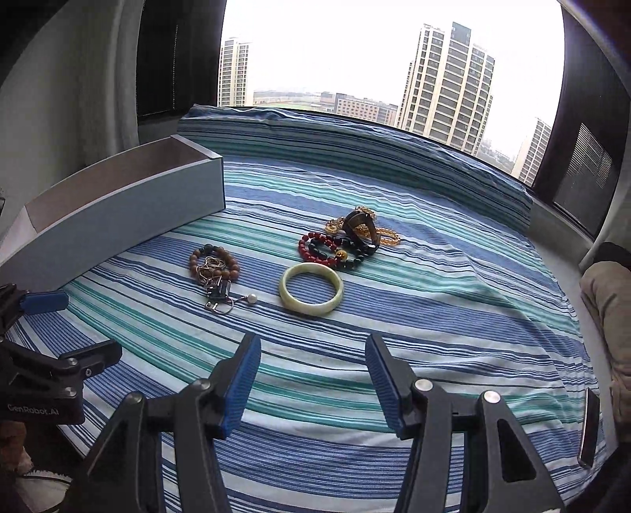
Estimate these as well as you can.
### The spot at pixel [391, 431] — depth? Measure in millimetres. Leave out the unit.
174

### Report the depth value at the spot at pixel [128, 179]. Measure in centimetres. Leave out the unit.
45.0

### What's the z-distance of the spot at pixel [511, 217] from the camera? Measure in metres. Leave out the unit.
0.542

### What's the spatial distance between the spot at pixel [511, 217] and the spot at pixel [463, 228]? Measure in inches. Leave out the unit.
11.0

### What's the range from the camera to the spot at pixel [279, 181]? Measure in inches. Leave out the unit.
20.1

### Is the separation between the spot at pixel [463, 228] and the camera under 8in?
no

